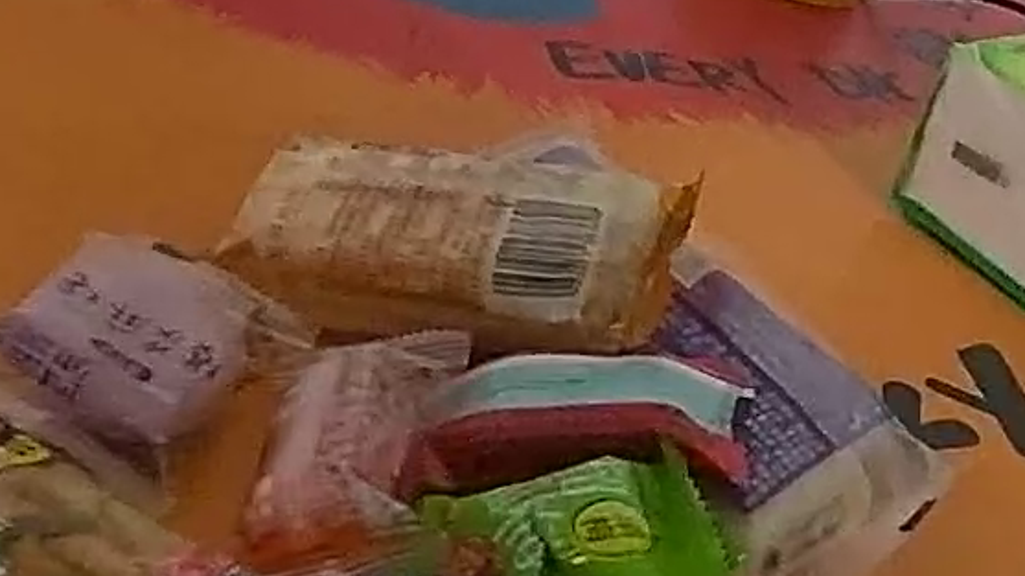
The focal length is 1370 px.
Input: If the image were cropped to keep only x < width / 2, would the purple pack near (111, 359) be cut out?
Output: No.
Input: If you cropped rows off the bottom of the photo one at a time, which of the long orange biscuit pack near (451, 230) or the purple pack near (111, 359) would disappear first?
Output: The purple pack.
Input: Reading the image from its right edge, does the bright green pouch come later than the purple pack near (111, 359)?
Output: No.
